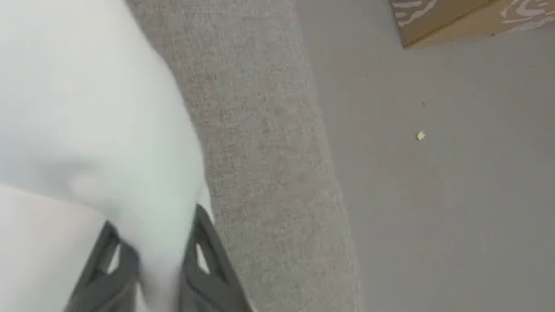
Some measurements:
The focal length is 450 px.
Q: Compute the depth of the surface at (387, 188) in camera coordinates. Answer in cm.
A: approximately 68.9 centimetres
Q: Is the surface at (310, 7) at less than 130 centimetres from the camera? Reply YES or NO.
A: YES
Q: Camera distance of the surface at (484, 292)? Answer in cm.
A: approximately 74.1 centimetres
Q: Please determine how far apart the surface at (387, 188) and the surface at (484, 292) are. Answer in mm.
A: approximately 215 millimetres
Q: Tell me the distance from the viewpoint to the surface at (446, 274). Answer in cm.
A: approximately 71.5 centimetres
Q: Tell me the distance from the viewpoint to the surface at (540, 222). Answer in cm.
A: approximately 81.1 centimetres
